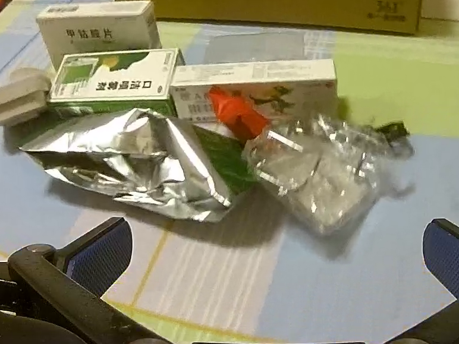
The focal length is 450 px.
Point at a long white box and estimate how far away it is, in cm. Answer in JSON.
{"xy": [254, 88], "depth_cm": 33.6}
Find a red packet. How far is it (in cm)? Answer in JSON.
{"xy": [238, 114], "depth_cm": 29.4}
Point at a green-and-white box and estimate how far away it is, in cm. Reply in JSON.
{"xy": [113, 83], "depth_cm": 35.3}
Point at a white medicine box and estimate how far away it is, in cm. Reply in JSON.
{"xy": [98, 27], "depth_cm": 37.6}
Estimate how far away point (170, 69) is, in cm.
35.8
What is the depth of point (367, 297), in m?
0.240
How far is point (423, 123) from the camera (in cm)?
34.1
